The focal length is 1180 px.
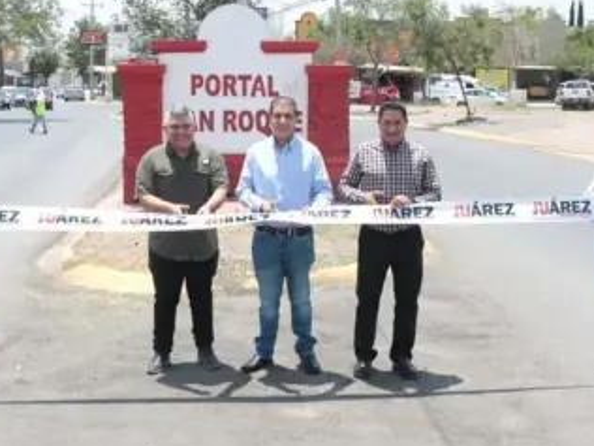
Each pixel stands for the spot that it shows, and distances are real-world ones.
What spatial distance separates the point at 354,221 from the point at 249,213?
2.12 ft

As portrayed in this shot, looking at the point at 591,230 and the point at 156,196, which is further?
the point at 591,230

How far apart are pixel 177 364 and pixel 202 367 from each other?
209mm

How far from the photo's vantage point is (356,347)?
23.8 feet

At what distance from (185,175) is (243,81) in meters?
5.28

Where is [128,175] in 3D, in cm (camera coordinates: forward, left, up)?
(1291, 184, 52)

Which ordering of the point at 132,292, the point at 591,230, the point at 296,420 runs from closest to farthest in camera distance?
1. the point at 296,420
2. the point at 132,292
3. the point at 591,230

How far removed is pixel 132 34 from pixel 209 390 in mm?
17357

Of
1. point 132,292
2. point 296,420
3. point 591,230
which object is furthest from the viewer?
point 591,230

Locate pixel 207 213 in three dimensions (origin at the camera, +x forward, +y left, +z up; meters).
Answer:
(7.13, 0.54, 0.06)

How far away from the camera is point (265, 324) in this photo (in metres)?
7.24

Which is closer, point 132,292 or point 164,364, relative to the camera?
point 164,364

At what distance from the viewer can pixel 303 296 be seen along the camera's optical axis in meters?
7.18

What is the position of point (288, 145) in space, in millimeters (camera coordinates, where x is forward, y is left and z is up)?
(7257, 52, 475)

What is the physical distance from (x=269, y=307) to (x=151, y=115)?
5.68 m

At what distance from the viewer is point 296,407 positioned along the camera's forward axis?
659 centimetres

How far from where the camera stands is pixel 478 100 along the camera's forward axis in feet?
234

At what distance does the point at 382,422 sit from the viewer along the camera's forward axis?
631 centimetres

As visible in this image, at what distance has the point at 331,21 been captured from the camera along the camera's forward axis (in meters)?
74.3

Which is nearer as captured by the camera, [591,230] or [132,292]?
[132,292]

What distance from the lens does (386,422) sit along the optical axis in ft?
20.7

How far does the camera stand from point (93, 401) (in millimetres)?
6720

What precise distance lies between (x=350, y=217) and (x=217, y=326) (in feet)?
6.66
